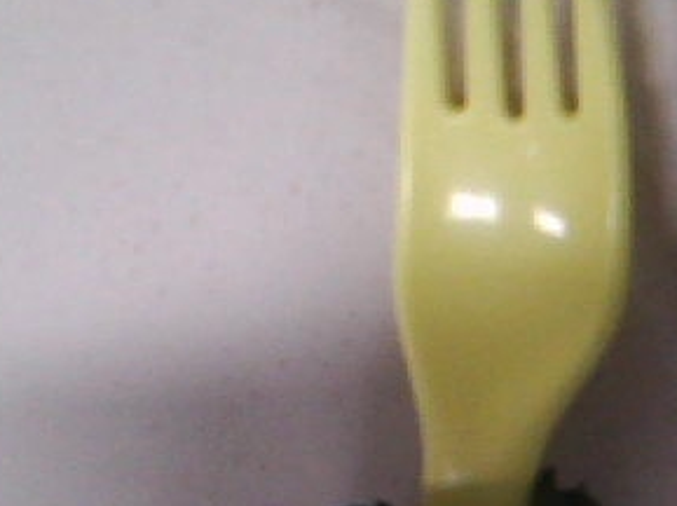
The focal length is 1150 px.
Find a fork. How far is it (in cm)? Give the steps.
Pixel: (511, 247)
Endpoints: (408, 360), (595, 361)
Size in the image = sqrt((595 - 408)^2 + (361 - 360)^2) = 187 px
Physical size: about 1.8 cm
Distance = focal length * physical size / size in the image = 1150 * 1.8 / 187 = 11.1 cm
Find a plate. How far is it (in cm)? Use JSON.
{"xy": [55, 373], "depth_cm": 13.3}
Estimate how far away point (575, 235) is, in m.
0.109
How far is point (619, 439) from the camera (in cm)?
12.8
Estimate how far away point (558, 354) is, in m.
0.109
